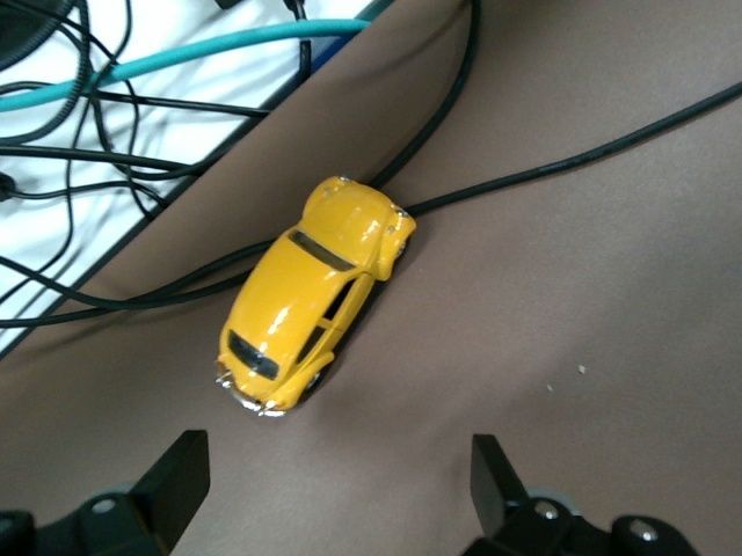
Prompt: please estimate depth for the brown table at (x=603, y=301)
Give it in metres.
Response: about 0.189 metres

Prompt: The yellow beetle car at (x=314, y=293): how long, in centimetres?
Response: about 10.6 centimetres

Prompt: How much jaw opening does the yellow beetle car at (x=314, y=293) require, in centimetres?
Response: about 4.7 centimetres

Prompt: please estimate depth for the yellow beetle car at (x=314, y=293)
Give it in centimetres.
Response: about 17.3 centimetres

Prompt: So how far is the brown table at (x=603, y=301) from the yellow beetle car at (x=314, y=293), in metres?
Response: about 0.121 metres

